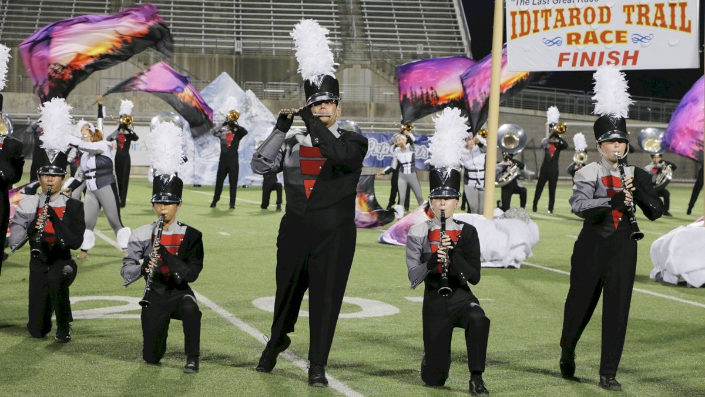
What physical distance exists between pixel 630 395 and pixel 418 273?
1261 millimetres

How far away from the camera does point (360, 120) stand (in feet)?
111

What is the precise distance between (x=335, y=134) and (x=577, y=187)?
4.37ft

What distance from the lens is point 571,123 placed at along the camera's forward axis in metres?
33.2

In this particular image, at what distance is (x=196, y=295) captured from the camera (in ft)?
26.8

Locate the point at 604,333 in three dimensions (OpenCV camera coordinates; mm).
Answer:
(1351, 720, 5367)

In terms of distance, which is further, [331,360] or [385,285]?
[385,285]

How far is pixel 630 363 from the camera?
19.9 feet

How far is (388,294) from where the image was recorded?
8.62 metres

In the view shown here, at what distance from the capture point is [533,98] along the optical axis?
36719 millimetres

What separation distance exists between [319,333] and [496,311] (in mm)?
2908

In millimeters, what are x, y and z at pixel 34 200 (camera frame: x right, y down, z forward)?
(-2045, 15, 6445)

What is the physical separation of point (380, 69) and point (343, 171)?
3128 centimetres

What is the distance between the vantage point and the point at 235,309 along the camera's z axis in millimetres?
7582

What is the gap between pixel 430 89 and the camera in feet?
49.3

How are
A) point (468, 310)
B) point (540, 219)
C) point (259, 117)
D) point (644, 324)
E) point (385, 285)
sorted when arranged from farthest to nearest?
point (259, 117)
point (540, 219)
point (385, 285)
point (644, 324)
point (468, 310)

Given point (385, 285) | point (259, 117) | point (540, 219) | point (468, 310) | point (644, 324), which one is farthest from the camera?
point (259, 117)

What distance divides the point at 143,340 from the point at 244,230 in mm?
8237

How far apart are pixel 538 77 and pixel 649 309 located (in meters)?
5.28

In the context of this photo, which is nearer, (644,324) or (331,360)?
(331,360)

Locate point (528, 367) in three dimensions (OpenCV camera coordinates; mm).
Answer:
(1019, 980, 5809)

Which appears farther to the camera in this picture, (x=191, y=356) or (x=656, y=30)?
(x=656, y=30)

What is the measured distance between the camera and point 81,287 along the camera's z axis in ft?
28.2
